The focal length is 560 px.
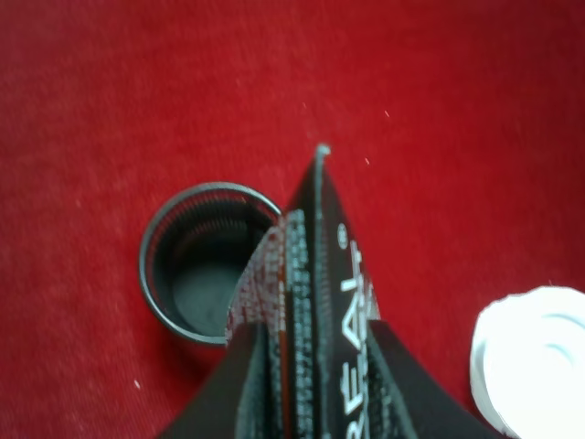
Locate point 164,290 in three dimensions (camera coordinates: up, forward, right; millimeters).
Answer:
(-43, 344, -81)

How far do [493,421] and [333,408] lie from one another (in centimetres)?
33.7

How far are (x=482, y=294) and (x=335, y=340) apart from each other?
1.150 feet

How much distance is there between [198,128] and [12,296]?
0.570 feet

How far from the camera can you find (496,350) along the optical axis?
1.184 ft

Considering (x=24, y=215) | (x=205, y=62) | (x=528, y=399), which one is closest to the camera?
(x=528, y=399)

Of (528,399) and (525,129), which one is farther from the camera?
(525,129)

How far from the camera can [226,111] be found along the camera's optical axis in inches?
16.60

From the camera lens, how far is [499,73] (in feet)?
1.459

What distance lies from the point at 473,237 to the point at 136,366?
256 millimetres

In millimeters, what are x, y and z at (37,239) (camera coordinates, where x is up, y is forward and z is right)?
(-13, 391, -179)

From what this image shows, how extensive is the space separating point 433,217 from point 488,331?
89mm

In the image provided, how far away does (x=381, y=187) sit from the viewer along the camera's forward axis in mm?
418

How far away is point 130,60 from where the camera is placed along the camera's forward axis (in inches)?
16.71

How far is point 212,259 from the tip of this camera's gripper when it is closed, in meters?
0.277

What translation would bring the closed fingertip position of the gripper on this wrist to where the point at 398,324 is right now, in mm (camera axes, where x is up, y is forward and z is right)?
(-44, 276, 71)

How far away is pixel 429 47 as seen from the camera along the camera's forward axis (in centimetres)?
44.5

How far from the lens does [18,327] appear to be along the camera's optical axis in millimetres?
378

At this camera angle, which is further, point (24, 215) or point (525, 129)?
point (525, 129)

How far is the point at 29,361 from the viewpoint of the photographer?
0.373 meters

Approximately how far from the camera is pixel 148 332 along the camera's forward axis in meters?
0.383

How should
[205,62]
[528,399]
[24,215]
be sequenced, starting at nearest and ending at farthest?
[528,399] < [24,215] < [205,62]

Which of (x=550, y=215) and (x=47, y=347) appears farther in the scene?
(x=550, y=215)

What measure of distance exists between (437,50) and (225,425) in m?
0.426

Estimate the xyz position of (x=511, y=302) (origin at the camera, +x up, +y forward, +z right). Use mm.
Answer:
(-55, 379, 146)

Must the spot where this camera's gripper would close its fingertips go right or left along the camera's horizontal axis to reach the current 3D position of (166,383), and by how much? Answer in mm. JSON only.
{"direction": "left", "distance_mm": 88}

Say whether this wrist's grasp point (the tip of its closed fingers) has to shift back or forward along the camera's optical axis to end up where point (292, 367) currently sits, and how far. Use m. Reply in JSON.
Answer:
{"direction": "back", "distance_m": 0.035}
